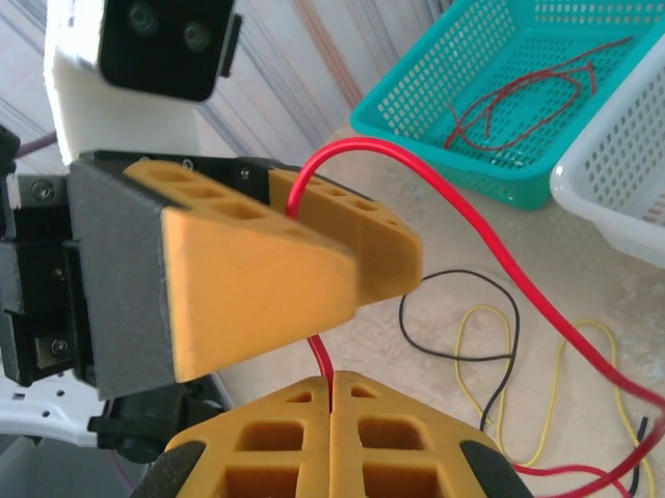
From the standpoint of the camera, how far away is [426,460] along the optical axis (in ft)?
0.197

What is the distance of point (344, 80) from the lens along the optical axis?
0.743 m

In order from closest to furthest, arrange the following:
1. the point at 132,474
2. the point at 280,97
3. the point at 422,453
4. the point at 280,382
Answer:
the point at 422,453
the point at 280,382
the point at 132,474
the point at 280,97

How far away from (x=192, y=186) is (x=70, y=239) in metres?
0.053

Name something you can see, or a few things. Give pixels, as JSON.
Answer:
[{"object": "red cable", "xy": [457, 208]}, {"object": "yellow cable", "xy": [612, 342]}, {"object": "black cable", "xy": [512, 302]}]

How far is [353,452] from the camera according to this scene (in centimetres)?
6.1

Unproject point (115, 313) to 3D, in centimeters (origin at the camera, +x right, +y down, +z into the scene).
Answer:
(-4.9, 1.5, 9.3)

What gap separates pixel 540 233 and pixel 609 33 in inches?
12.08

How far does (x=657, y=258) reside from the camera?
33.3 cm

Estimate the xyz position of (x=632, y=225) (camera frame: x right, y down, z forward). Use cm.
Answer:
(20.7, -1.4, 27.8)

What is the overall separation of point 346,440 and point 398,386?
1.200 feet

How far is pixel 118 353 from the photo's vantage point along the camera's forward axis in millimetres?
95

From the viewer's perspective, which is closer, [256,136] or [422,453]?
[422,453]

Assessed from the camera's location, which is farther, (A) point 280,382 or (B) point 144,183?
(A) point 280,382

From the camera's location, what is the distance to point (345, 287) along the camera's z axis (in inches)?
3.37

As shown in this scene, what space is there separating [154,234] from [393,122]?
19.73 inches

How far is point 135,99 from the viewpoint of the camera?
0.452ft

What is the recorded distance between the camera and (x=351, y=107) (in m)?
0.779
